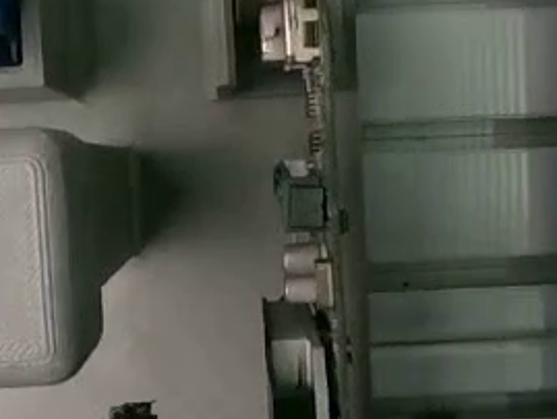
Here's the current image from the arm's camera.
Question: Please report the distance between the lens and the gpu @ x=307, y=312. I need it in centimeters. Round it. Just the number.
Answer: 16

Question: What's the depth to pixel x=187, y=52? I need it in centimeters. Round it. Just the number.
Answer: 22

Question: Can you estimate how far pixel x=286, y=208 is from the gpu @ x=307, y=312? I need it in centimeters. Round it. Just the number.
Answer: 2

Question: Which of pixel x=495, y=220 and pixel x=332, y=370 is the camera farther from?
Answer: pixel x=495, y=220

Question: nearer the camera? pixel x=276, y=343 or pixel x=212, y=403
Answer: pixel x=276, y=343

